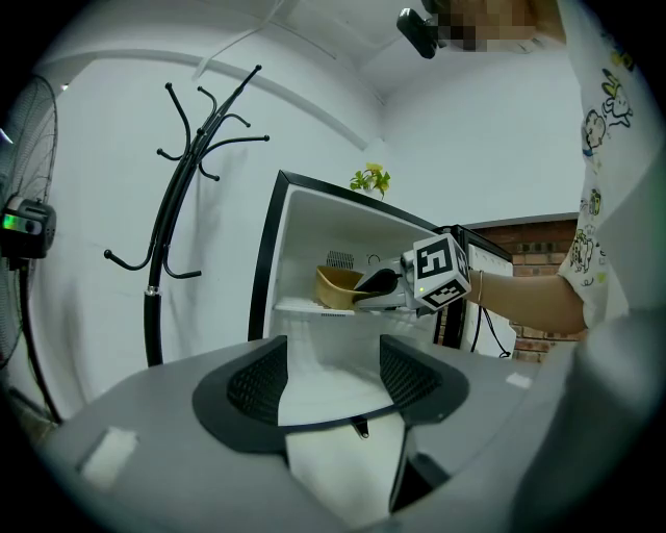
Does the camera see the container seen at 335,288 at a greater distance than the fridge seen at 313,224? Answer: Nope.
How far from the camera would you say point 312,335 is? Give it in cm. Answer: 43 cm.
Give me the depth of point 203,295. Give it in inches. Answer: 19 in.
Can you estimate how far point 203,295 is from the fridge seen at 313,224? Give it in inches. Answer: 20 in.
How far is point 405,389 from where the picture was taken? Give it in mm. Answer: 62 mm.
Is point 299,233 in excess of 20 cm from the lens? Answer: Yep.
